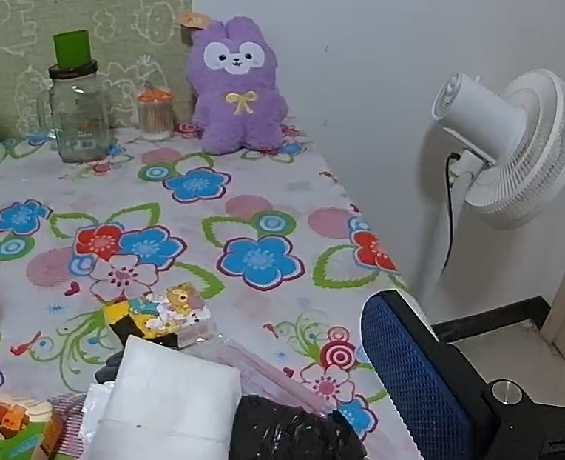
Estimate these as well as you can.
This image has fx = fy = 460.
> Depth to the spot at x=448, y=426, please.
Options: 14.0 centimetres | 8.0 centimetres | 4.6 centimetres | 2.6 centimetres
8.0 centimetres
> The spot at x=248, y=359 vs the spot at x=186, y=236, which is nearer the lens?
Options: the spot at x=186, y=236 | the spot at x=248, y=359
the spot at x=248, y=359
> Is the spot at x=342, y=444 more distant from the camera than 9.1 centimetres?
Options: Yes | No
Yes
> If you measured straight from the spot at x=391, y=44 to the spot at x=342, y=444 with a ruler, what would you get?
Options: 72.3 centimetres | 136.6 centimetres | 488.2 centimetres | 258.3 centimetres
72.3 centimetres
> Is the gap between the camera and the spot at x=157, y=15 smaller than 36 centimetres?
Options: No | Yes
No
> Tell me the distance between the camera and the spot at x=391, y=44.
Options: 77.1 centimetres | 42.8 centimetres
77.1 centimetres
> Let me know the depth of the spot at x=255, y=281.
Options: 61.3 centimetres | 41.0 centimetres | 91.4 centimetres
41.0 centimetres
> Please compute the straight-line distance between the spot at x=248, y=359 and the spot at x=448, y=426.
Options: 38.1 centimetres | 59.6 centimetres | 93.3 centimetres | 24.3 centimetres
24.3 centimetres
